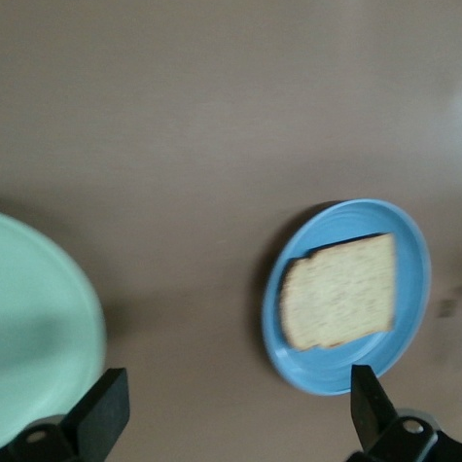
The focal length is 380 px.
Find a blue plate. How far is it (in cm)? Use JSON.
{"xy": [317, 370], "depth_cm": 38.2}
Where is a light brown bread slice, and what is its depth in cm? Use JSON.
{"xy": [337, 294], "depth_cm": 37.0}
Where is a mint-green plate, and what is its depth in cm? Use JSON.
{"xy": [27, 325], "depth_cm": 26.2}
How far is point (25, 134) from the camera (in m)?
0.248
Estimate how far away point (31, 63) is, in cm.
24.4
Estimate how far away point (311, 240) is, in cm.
36.0
